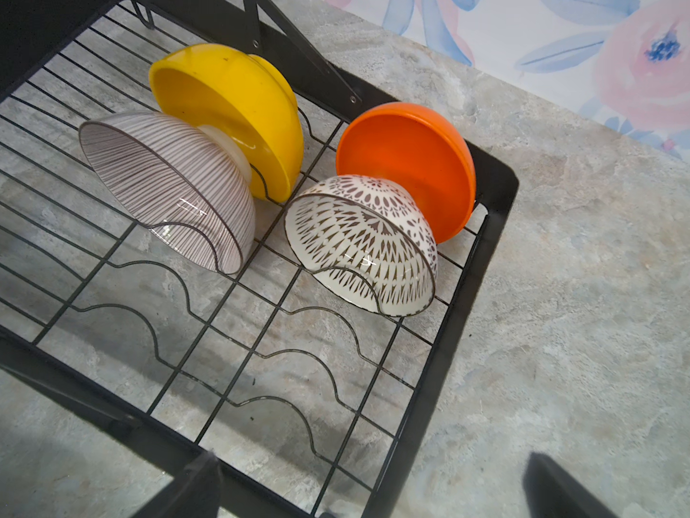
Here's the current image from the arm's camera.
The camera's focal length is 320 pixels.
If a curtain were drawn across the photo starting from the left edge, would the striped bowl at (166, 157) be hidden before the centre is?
Yes
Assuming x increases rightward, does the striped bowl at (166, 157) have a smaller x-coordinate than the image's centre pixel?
Yes
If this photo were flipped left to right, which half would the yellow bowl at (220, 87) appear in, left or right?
Right
